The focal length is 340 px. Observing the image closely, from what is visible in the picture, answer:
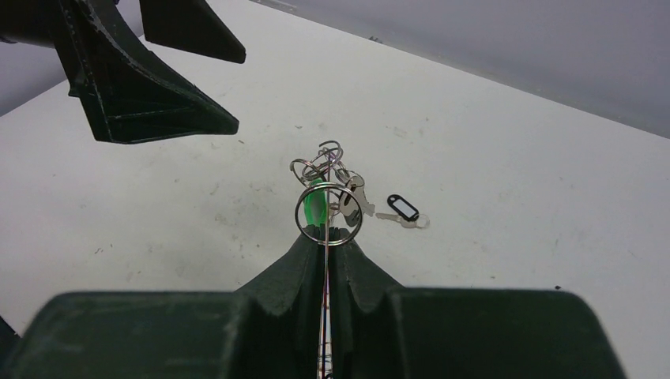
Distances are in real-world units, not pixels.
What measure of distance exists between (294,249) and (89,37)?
0.490 feet

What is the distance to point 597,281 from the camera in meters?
0.391

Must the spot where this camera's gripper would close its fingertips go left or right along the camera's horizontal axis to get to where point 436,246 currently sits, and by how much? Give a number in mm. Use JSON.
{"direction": "right", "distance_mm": 130}

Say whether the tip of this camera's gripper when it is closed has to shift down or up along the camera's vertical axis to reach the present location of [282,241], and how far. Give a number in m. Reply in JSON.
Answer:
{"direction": "down", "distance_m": 0.047}

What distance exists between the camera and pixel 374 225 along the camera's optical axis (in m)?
0.440

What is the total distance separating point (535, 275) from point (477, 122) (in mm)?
258

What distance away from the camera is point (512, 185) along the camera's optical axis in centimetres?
47.3

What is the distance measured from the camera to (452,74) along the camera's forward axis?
625 millimetres

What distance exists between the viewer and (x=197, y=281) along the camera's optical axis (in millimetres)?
399

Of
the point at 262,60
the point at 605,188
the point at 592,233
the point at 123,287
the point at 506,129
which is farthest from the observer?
the point at 262,60

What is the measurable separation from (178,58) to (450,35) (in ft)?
1.730

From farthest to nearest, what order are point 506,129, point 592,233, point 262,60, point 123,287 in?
point 262,60 > point 506,129 > point 592,233 > point 123,287

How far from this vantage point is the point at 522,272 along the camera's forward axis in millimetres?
399

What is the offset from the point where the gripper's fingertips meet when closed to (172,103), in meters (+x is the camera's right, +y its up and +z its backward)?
(-0.095, 0.071, -0.059)

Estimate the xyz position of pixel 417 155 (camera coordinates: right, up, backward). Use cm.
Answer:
(12.6, 4.9, -50.9)

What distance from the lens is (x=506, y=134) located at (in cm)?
53.2

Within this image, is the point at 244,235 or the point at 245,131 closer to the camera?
the point at 244,235

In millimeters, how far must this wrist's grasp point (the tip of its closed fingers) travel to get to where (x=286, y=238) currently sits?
290

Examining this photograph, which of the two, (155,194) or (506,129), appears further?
(506,129)

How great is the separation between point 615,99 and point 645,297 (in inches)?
13.72

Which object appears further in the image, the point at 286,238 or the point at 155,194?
the point at 155,194

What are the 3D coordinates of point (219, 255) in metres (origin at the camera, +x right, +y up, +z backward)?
(-0.139, -0.081, -0.419)

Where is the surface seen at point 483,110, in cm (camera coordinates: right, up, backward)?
(25.1, 13.1, -56.7)

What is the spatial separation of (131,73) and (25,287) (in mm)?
375

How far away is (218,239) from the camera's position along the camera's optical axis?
0.431 meters

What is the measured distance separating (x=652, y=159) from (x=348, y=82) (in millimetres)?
479

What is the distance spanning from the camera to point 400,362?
0.097ft
